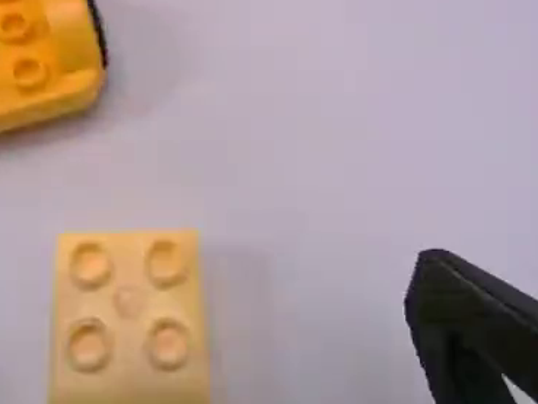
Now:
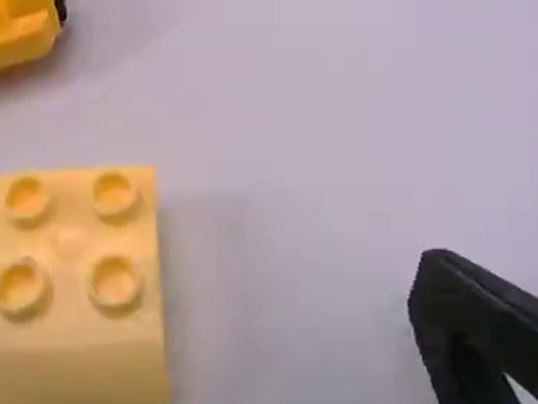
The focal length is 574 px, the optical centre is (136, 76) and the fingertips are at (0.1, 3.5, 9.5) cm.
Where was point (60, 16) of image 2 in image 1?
[103, 67]
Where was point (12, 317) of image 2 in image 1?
[81, 369]
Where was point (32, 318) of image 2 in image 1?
[98, 371]
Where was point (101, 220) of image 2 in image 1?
[154, 284]
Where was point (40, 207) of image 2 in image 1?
[101, 270]
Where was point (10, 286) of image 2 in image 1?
[79, 342]
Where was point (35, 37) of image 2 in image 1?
[84, 92]
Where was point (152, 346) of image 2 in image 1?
[201, 398]
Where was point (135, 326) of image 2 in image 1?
[185, 378]
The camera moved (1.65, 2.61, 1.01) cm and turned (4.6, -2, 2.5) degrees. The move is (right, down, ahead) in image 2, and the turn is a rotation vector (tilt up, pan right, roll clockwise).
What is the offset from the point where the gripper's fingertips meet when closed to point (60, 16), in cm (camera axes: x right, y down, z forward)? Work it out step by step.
Match in image 1: (103, 67)
Lens distortion: small
With the camera's turn undone = (103, 67) rotated by (-4.6, 2, -2.5) degrees = (124, 114)
Parallax in y = 114 − 16 = 98 px
Pixels from centre = 114 − 76 = 38 px
Depth = (focal length × move down − pixels from centre × move ahead) / parallax = (574 × 2.61 − 38 × 1.01) / 98 = (1498.14 − 38.38) / 98 = 1459.76 / 98 = 14.9 cm
Right of the camera = (x − centre x) × depth / focal length = (60 − 136) × 14.9 / 574 = -2.0 cm
Down from the camera = (y − centre y) × depth / focal length = (16 − 76) × 14.9 / 574 = -1.6 cm
From the fingertips = (right, down, depth) − fingertips = (-2.0, -1.6, 14.9) − (0.1, 3.5, 9.5) = (-2.1, -5.1, 5.4) cm
Between the fingers? no
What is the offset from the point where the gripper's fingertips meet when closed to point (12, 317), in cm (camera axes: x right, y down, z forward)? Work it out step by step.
Match in image 1: (81, 369)
Lens distortion: small
With the camera's turn undone = (81, 369) rotated by (-4.6, 2, -2.5) degrees = (114, 431)
Parallax in y = 431 − 317 = 114 px
Pixels from centre = 431 − 76 = 355 px
Depth = (focal length × move down − pixels from centre × move ahead) / parallax = (574 × 2.61 − 355 × 1.01) / 114 = (1498.14 − 358.55) / 114 = 1139.59 / 114 = 10.0 cm
Right of the camera = (x − centre x) × depth / focal length = (12 − 136) × 10.0 / 574 = -2.2 cm
Down from the camera = (y − centre y) × depth / focal length = (317 − 76) × 10.0 / 574 = 4.2 cm
From the fingertips = (right, down, depth) − fingertips = (-2.2, 4.2, 10.0) − (0.1, 3.5, 9.5) = (-2.3, 0.7, 0.5) cm
Between the fingers? maybe
